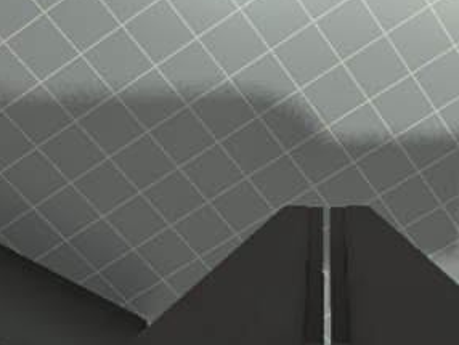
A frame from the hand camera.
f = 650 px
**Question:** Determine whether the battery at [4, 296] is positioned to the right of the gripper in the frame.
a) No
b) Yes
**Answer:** a) No

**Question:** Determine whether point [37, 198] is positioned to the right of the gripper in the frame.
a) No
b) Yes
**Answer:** a) No

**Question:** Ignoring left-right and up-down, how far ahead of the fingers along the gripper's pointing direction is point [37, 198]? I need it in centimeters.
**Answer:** 1.6 centimeters.

